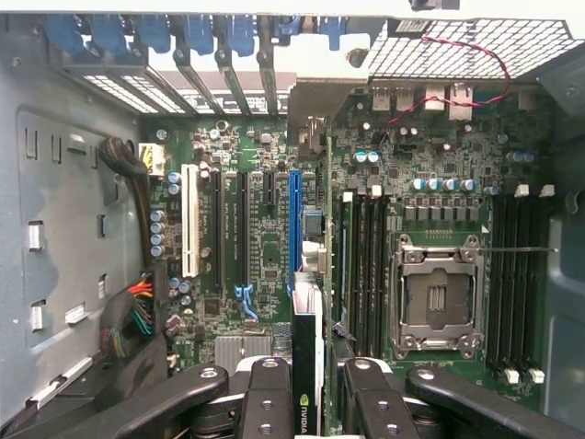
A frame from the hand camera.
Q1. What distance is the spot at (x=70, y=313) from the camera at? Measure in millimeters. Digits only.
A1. 196

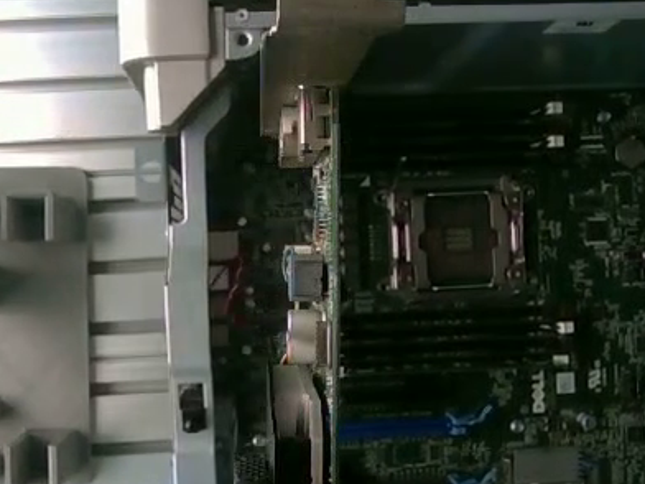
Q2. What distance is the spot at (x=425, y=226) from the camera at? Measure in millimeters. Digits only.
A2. 414

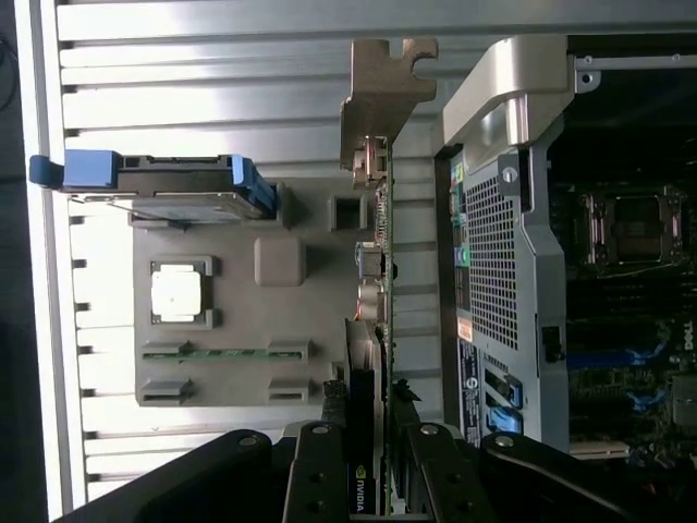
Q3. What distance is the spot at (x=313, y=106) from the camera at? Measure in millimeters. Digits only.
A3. 395

